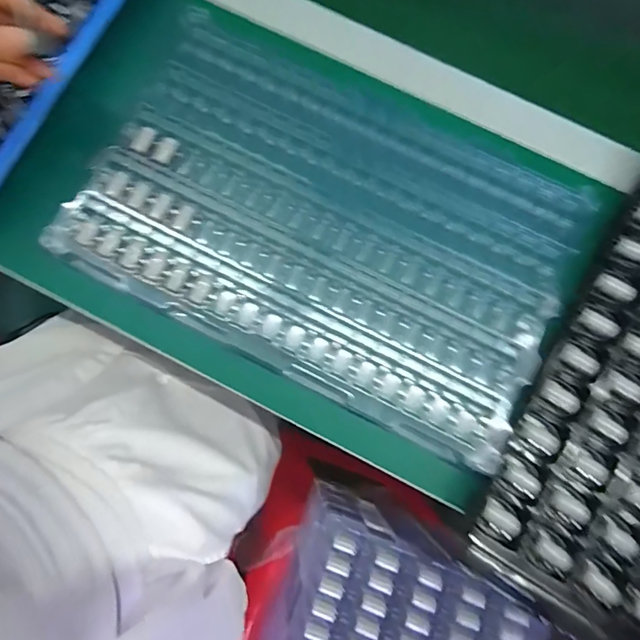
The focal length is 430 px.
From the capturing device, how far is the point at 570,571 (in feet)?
1.033

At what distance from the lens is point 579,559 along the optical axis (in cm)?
32.0

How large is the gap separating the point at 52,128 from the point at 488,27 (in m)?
0.670

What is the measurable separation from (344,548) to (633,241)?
362 millimetres

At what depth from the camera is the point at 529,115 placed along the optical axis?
380 mm

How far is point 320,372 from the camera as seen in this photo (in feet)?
1.067

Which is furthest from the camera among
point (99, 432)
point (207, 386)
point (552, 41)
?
point (552, 41)

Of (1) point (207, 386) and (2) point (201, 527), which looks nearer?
(2) point (201, 527)

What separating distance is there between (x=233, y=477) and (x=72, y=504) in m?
0.166

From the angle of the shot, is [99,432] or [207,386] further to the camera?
[207,386]

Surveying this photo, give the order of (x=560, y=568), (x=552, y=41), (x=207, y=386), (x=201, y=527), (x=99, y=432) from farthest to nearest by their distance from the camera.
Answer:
(x=552, y=41) → (x=207, y=386) → (x=201, y=527) → (x=99, y=432) → (x=560, y=568)

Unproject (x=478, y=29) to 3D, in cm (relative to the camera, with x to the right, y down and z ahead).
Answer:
(25.2, -46.6, 67.5)

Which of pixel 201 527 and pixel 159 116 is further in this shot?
pixel 201 527

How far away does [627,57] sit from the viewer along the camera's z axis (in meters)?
0.650

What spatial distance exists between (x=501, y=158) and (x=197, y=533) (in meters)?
0.437

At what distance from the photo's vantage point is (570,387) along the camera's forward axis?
335 millimetres

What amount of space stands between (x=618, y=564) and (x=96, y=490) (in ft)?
1.302

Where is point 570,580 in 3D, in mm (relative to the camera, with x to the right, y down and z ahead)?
(167, 174, 316)

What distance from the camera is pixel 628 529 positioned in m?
0.328

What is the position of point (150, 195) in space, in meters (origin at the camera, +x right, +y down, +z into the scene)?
(-0.135, -0.099, 0.322)

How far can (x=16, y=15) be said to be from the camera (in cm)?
24.3

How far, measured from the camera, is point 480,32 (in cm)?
68.1

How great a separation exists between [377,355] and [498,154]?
0.642ft
